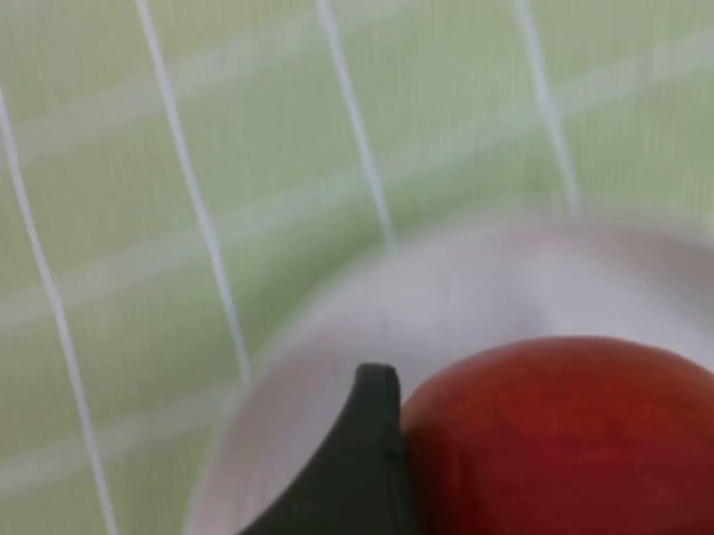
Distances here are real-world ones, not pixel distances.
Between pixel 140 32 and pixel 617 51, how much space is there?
0.134m

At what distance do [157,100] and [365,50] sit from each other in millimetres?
62

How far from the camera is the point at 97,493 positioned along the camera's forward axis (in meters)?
0.195

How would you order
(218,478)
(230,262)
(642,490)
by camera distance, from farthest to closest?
1. (230,262)
2. (218,478)
3. (642,490)

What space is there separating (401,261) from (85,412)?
103 mm

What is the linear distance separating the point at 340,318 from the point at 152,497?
7.6cm

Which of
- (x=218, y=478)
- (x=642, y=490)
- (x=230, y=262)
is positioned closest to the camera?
(x=642, y=490)

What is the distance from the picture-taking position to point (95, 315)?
0.198 meters

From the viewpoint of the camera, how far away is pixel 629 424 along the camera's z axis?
0.279 feet

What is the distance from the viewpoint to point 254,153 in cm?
19.3

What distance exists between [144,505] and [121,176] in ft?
0.312

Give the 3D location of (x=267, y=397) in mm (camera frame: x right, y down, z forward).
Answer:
(-22, 31, 175)

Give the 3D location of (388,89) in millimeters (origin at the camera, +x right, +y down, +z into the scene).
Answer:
(10, -52, 188)

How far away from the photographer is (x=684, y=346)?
172mm

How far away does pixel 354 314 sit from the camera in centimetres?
17.8

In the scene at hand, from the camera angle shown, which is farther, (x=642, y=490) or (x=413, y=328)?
(x=413, y=328)

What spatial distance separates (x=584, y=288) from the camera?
17.5 centimetres

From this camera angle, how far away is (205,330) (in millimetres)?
193

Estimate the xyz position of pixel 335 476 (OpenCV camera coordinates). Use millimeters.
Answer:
(-2, 22, 75)

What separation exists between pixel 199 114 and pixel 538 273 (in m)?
0.106

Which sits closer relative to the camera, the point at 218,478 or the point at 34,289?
the point at 218,478

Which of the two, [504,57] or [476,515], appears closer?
[476,515]

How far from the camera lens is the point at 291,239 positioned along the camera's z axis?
0.191 metres
